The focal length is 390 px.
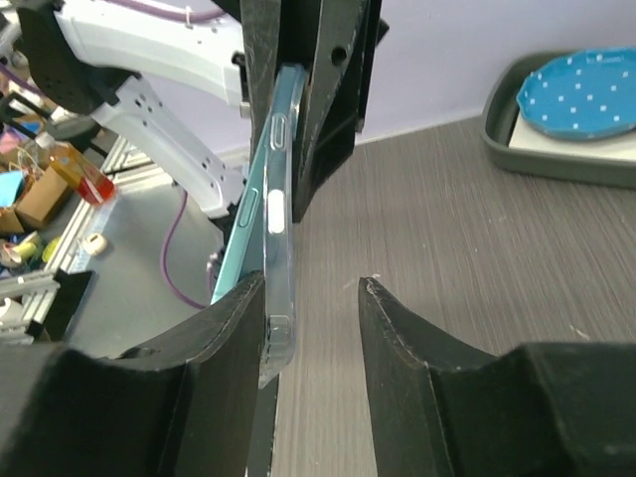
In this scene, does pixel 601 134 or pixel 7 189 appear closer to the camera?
pixel 601 134

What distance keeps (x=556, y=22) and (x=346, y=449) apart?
729 millimetres

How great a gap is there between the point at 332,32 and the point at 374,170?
533mm

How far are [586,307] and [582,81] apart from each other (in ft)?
1.216

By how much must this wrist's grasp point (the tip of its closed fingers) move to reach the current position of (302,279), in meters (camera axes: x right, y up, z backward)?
(-0.024, -0.047, -0.462)

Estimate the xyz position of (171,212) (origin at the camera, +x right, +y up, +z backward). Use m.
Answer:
(-0.313, 0.055, -0.821)

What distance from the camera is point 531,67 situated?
2.165 ft

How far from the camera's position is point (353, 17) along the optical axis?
17.9 cm

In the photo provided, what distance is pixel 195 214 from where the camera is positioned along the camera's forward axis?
79.2 centimetres

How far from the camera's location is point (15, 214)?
2329mm

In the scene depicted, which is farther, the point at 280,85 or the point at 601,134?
the point at 601,134

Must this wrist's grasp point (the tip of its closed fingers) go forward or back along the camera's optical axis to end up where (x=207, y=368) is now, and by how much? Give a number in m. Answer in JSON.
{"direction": "back", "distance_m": 0.078}

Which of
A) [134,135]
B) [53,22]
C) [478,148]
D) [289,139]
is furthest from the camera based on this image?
[478,148]

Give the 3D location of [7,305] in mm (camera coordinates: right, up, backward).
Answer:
(-630, -136, -776)

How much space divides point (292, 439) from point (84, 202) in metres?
0.809

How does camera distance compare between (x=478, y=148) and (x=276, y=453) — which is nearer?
(x=276, y=453)

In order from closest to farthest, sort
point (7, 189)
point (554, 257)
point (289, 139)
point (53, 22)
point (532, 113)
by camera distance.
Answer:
point (289, 139) → point (53, 22) → point (554, 257) → point (532, 113) → point (7, 189)

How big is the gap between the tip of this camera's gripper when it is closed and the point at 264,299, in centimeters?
1.9

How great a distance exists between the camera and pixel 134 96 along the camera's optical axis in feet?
1.420

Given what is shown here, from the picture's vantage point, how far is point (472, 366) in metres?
0.065

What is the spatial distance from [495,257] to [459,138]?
256 millimetres

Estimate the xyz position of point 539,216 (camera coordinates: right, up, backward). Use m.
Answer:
(0.311, 0.031, -0.547)

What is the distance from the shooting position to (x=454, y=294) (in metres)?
0.517

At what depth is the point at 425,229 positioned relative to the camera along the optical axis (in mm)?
594

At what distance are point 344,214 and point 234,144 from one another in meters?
0.357

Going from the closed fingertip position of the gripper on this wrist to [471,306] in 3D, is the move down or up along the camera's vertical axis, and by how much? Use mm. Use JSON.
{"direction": "down", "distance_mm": 70}

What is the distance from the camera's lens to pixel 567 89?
60.6 cm
